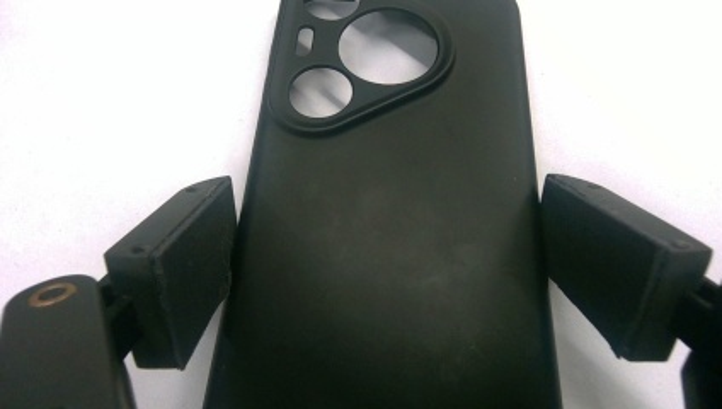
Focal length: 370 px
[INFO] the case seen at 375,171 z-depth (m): 0.090
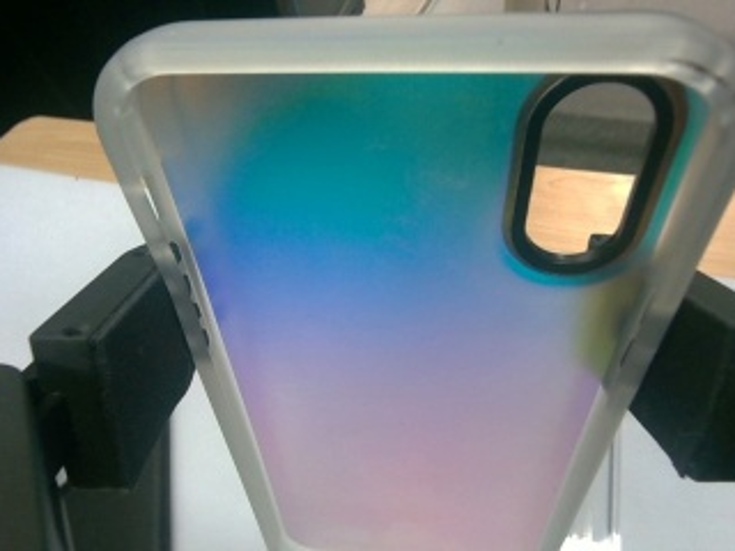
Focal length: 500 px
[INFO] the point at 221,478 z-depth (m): 0.262
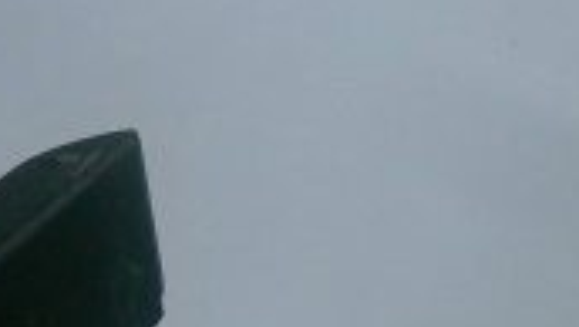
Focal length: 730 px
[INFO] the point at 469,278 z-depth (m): 0.231
